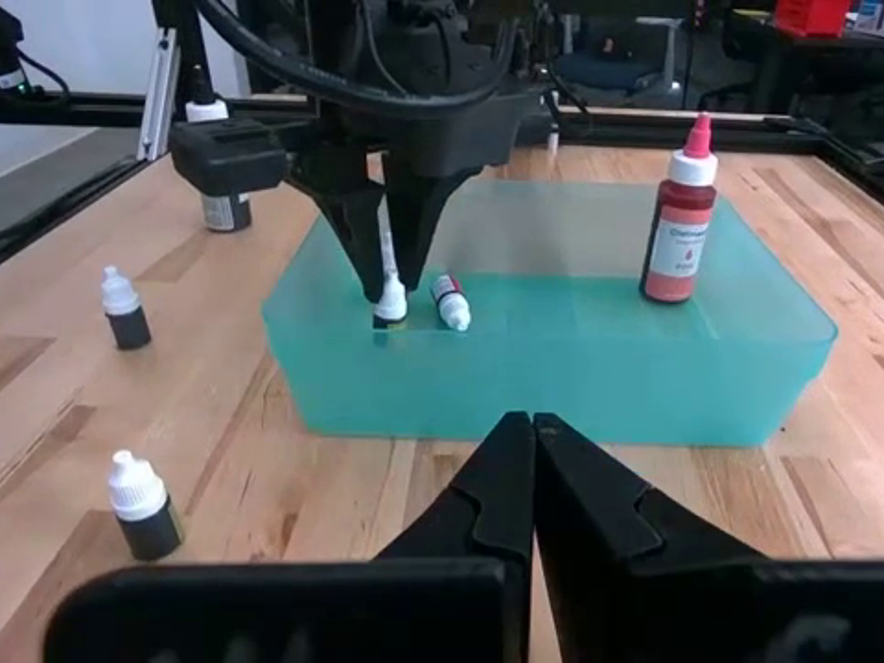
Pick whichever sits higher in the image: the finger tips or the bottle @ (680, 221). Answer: the bottle @ (680, 221)
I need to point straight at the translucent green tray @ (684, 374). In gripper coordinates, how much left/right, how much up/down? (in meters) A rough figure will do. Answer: right: 0.08, then down: 0.05
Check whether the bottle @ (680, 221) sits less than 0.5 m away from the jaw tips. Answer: yes
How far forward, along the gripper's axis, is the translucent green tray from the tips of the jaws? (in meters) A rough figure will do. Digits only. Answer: 0.14
